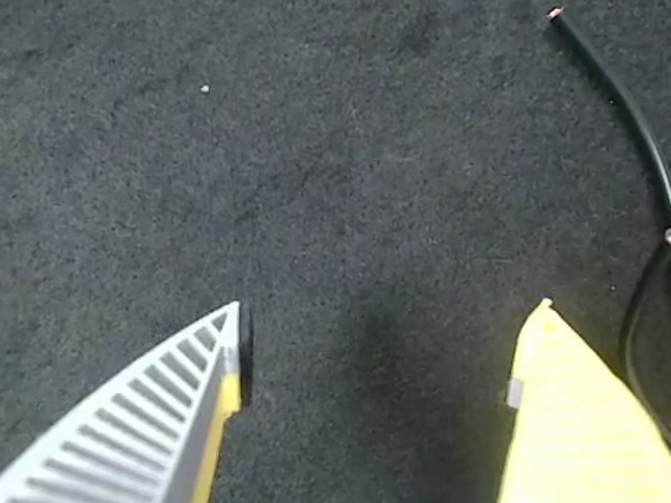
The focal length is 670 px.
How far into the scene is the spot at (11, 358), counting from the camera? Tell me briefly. That's 167 millimetres.
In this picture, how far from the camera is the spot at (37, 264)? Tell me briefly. About 167 millimetres from the camera.
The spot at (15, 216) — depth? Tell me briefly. The spot at (15, 216) sits about 167 millimetres away.
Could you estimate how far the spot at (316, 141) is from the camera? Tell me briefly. The camera is 171 millimetres from the spot at (316, 141).
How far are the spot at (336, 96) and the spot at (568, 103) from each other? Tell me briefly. About 59 millimetres.
